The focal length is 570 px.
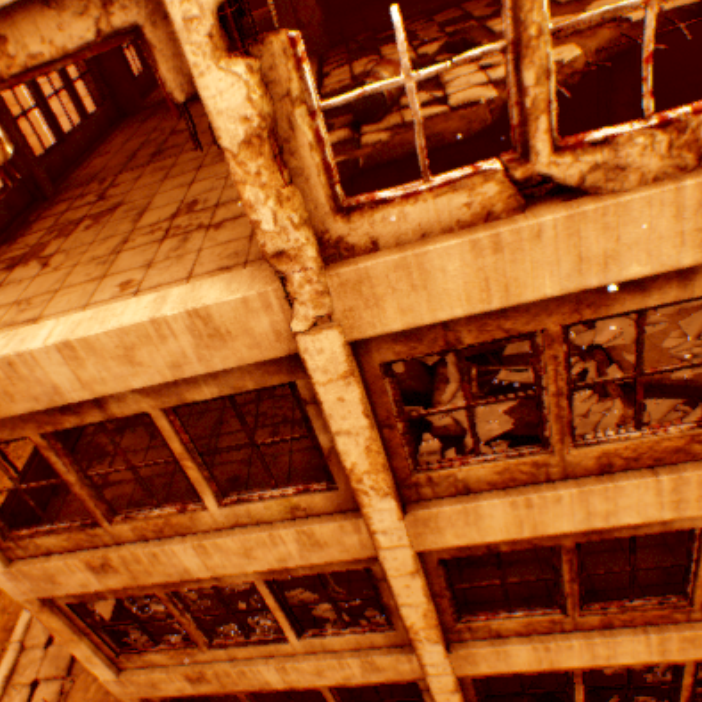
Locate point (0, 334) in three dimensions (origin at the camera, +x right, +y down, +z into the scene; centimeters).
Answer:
(-339, -16, 507)

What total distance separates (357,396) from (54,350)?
8.83 feet

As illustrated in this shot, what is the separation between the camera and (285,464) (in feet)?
23.5

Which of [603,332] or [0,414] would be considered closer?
[0,414]

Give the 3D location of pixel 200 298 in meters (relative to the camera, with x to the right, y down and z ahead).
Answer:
(-1.27, -0.44, 4.58)

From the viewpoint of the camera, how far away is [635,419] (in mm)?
5698

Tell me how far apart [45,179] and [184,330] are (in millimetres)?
6279

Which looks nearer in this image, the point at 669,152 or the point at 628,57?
the point at 669,152

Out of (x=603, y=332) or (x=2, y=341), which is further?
(x=603, y=332)

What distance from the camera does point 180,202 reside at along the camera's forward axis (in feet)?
22.6

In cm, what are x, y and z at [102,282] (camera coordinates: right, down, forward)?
(-258, -71, 556)

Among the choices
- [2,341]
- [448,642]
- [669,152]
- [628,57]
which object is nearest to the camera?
[669,152]

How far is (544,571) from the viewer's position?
340 inches

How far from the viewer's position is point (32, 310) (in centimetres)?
547

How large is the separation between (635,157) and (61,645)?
15049mm

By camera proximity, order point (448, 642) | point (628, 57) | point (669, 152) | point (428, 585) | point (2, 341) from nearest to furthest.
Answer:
point (669, 152), point (2, 341), point (428, 585), point (448, 642), point (628, 57)

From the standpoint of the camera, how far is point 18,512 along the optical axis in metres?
7.11

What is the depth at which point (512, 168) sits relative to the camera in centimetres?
411

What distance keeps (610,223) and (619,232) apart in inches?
4.1

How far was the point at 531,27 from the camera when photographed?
11.7ft

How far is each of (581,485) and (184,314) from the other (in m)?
4.19

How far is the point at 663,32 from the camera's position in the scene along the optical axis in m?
7.70

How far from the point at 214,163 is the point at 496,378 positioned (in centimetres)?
476
